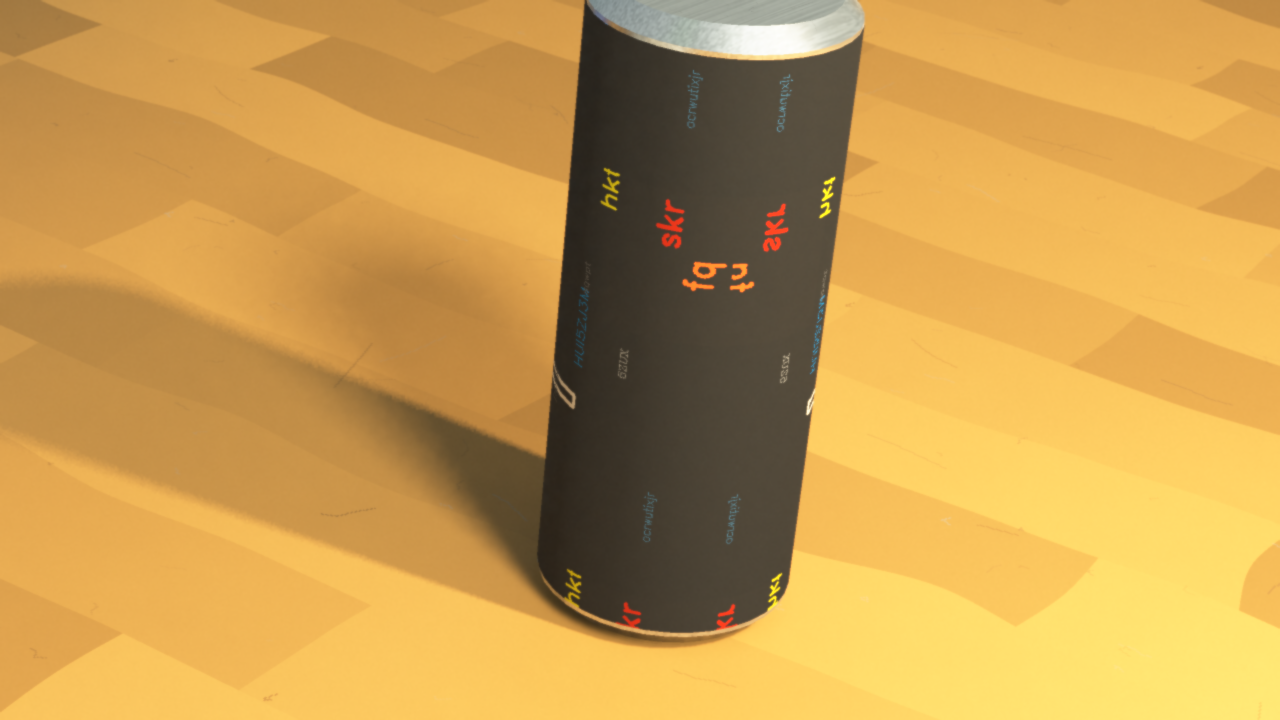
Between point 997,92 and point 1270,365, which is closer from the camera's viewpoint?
point 1270,365

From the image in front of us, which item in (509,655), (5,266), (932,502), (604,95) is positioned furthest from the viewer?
(5,266)

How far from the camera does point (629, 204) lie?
0.52 meters

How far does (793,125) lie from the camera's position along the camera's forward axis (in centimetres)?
50.9

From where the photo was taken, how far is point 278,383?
0.64 metres

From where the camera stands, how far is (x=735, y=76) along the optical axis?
50.1cm

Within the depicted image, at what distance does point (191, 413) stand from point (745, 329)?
16.0 centimetres

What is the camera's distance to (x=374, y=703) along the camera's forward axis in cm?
53.5

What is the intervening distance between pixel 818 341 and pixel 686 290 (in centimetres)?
3.8

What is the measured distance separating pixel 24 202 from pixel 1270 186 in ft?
1.16

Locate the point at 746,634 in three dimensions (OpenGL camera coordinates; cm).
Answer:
(2.2, -5.6, -56.8)

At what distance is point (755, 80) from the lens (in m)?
0.50

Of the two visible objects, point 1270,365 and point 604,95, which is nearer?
point 604,95

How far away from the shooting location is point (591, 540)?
55.3cm

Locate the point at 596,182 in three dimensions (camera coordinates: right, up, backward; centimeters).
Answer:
(-0.8, 3.4, -52.3)

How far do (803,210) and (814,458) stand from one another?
12.6 cm

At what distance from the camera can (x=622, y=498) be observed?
1.788ft
